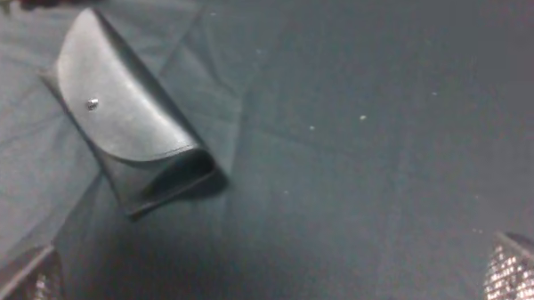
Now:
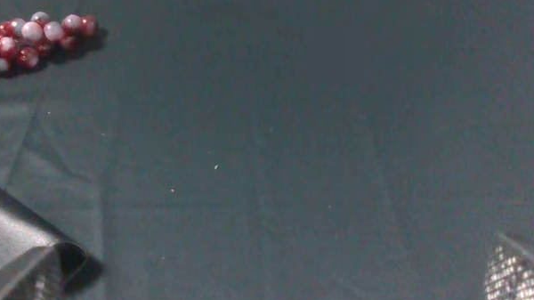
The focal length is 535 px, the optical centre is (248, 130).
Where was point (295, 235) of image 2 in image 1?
[428, 214]
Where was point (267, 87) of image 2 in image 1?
[443, 46]
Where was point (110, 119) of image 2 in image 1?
[269, 37]
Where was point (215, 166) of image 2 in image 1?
[362, 117]
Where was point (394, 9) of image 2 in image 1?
out of view
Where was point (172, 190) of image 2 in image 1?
[311, 128]
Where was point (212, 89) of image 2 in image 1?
[381, 32]
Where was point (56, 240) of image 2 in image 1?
[195, 145]
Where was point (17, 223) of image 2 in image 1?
[163, 117]
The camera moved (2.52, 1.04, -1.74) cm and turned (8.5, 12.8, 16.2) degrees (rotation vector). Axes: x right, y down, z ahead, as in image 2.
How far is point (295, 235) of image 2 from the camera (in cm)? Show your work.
Same point in image 1: (428, 214)
Lens distortion: small
With the camera's turn undone = (428, 214) rotated by (-8.5, -12.8, -16.2) degrees = (333, 254)
Parallax in x = 333 − 295 = 38 px
Pixels from centre = 333 − 248 = 85 px
Depth = (focal length × move right − pixels from centre × move ahead) ÷ parallax = (535 × 2.52 − 85 × (-1.74)) ÷ 38 = (1348.2 − (-147.9)) ÷ 38 = 1496.1 ÷ 38 = 39.4 cm
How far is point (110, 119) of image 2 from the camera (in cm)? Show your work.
Same point in image 1: (269, 37)
Lens distortion: small
With the camera's turn undone = (269, 37) rotated by (-8.5, -12.8, -16.2) degrees = (134, 130)
Parallax in x = 134 − 110 = 24 px
Pixels from centre = 134 − 248 = -114 px
Depth = (focal length × move right − pixels from centre × move ahead) ÷ parallax = (535 × 2.52 − (-114) × (-1.74)) ÷ 24 = (1348.2 − 198.36) ÷ 24 = 1149.84 ÷ 24 = 47.9 cm
